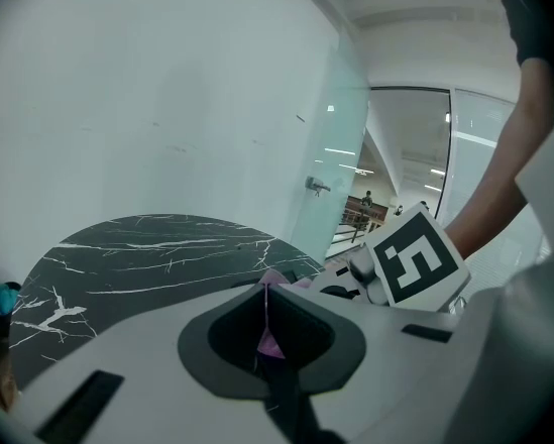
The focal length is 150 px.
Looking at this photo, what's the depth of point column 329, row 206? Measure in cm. about 141.5 centimeters
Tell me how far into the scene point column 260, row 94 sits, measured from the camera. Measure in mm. about 655 millimeters
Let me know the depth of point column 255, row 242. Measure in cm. about 58.5 centimeters
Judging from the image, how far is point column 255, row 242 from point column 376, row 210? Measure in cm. about 430.8 centimeters
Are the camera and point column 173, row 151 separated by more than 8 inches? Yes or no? yes
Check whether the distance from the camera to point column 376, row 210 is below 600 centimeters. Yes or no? yes
